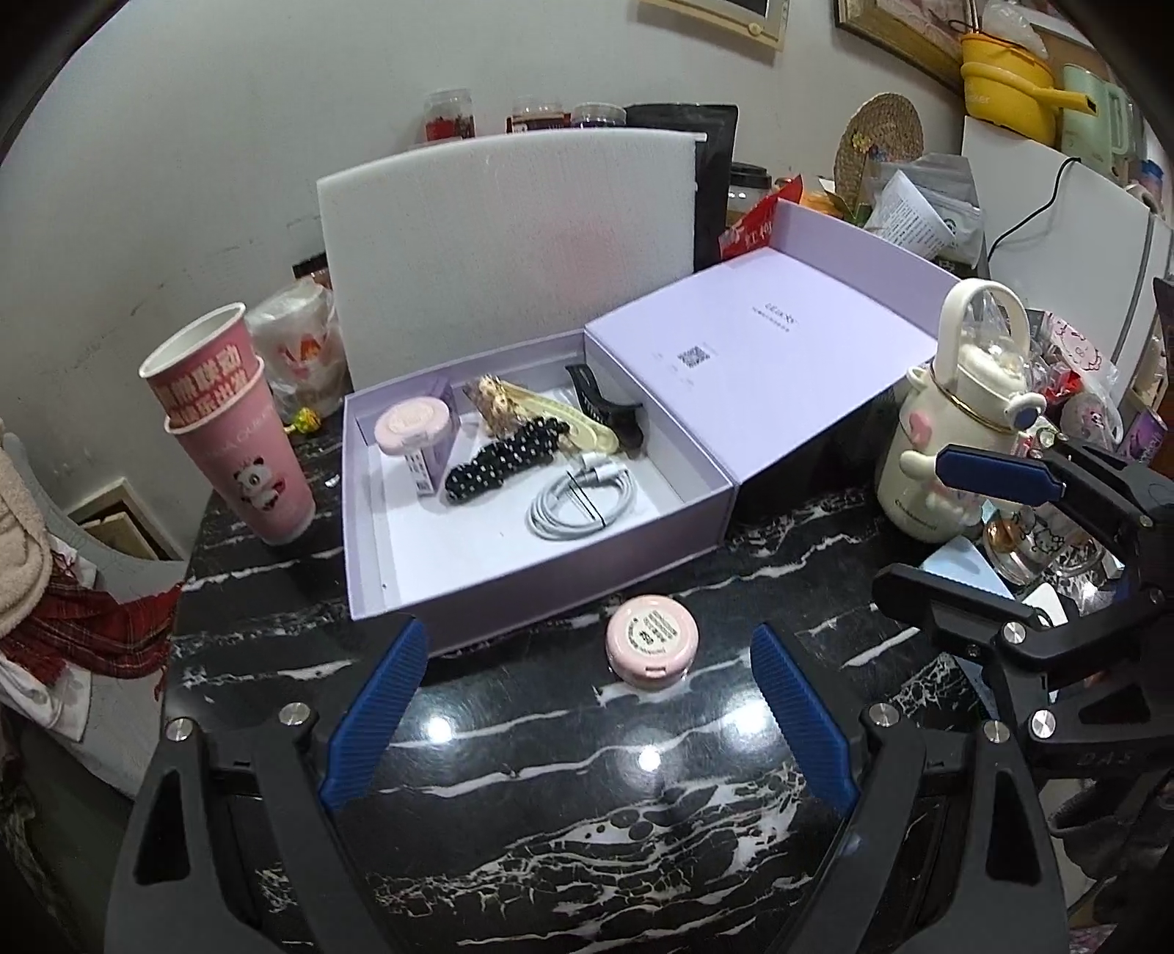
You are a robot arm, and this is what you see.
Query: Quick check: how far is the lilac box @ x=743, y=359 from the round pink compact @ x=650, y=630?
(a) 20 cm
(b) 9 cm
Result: (a)
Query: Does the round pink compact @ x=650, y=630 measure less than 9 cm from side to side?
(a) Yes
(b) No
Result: (a)
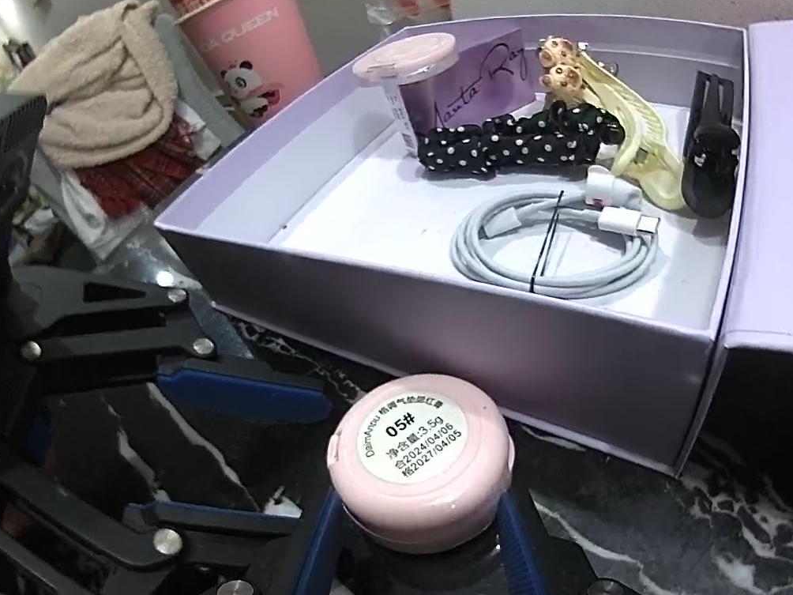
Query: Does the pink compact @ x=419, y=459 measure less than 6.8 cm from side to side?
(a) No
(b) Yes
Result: (b)
